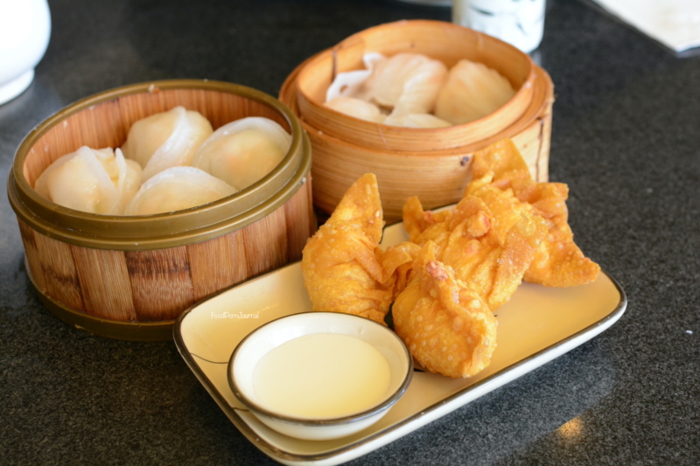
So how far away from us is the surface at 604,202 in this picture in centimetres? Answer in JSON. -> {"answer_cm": 65.1}
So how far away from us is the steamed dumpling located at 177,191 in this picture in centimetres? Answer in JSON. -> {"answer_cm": 52.8}
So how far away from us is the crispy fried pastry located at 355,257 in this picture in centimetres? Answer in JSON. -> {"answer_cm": 51.1}
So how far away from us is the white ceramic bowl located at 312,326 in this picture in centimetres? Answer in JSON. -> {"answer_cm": 48.4}
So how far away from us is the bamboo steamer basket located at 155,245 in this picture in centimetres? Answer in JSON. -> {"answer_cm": 48.8}
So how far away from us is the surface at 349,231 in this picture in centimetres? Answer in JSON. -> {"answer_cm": 52.0}
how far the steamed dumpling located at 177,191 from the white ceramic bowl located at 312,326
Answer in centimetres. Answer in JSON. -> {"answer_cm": 10.7}
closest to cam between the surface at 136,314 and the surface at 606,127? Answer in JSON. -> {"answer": "surface at 136,314"}
